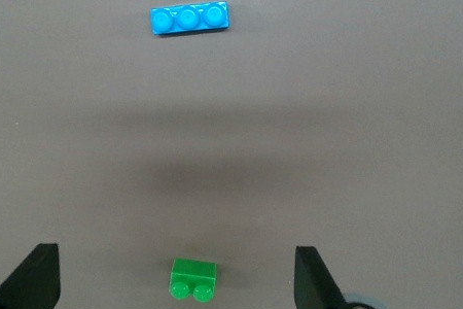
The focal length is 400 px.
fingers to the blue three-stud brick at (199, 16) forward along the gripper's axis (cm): 33.1
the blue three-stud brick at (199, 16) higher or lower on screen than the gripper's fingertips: higher
